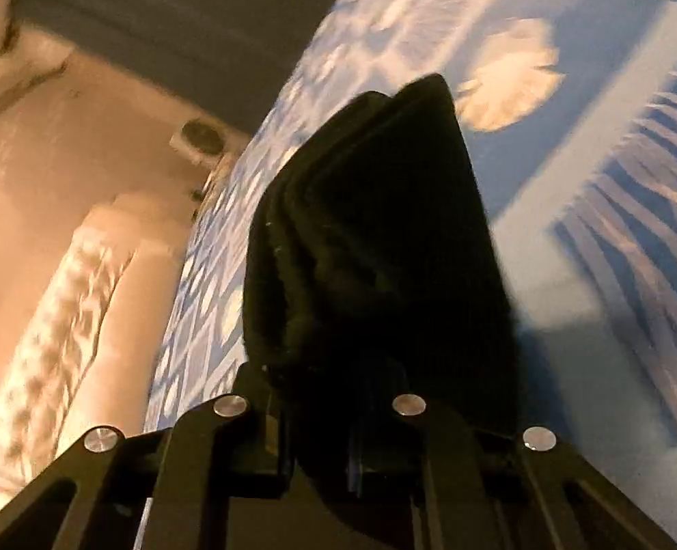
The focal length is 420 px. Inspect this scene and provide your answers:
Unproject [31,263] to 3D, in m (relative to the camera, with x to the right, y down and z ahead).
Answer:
(-1.549, -0.002, 1.717)

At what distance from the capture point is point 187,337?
1.201 meters

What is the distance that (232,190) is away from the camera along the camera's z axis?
5.168 ft

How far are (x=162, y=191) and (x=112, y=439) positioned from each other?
8.905ft

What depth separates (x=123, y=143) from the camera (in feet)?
8.696

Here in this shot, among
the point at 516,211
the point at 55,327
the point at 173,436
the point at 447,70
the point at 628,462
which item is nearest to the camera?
the point at 173,436

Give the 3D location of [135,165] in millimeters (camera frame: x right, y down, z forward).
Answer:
(-1398, -720, 2573)

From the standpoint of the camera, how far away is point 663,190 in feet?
0.534

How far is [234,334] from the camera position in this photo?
75.7 cm

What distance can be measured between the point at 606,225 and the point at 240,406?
20.4 cm

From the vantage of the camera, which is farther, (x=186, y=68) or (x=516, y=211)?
(x=186, y=68)

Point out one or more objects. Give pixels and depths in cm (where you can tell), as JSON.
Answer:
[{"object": "black pants", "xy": [376, 227]}, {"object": "sheet", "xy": [662, 49], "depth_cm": 17.0}]

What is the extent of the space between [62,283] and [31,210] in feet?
2.372

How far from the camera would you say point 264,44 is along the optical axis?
8.679 feet

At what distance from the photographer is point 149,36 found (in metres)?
2.540

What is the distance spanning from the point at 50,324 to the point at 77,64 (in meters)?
2.589

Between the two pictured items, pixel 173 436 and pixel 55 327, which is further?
pixel 55 327

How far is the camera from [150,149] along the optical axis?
9.037ft
